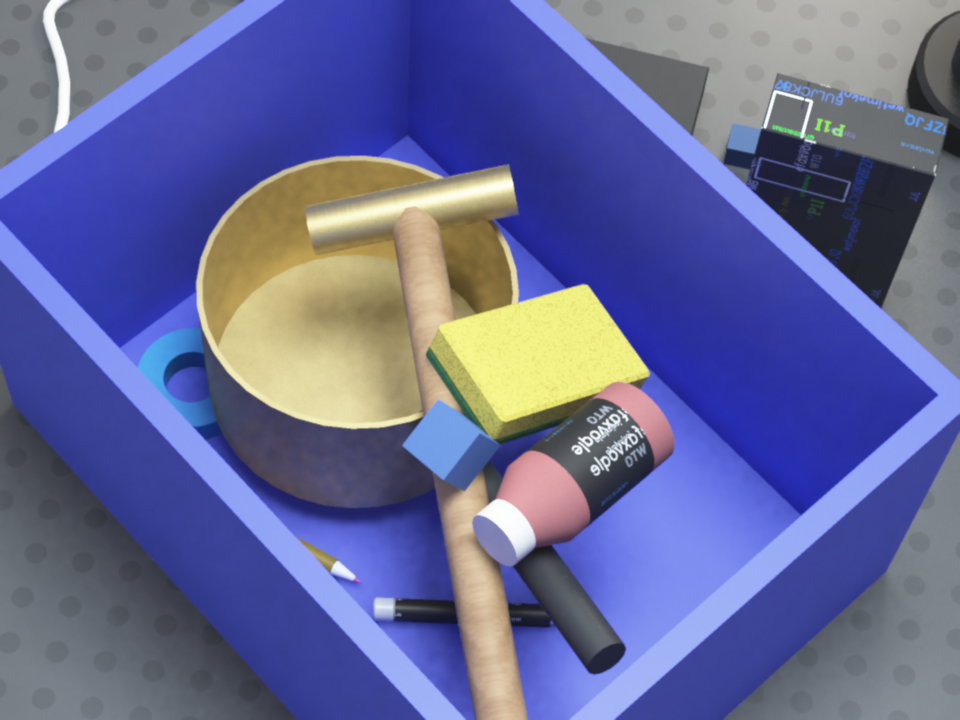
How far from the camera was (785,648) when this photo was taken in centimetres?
123.2

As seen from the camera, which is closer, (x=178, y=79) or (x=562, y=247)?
(x=178, y=79)

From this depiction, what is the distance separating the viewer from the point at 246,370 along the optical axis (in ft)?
4.285

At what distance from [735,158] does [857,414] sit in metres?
0.275

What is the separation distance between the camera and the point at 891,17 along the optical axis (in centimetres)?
146.7

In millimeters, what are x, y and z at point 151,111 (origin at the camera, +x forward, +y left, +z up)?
(1171, 165, 125)

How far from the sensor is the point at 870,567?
124.3 cm

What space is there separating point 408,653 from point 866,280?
1.087ft

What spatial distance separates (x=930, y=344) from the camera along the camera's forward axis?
4.468 ft

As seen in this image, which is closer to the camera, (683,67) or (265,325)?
(265,325)

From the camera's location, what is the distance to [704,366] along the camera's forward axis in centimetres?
128.3

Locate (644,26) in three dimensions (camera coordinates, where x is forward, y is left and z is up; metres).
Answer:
(1.456, -0.103, 0.208)

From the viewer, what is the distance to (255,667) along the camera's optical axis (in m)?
1.244

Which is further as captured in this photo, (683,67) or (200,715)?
(683,67)

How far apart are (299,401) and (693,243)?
0.808ft

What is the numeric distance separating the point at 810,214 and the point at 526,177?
16.1 centimetres

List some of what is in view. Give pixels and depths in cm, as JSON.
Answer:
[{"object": "box", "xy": [847, 175], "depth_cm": 122.7}, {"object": "block", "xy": [741, 146], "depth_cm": 139.7}]

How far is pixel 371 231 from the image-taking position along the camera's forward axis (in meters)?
1.228
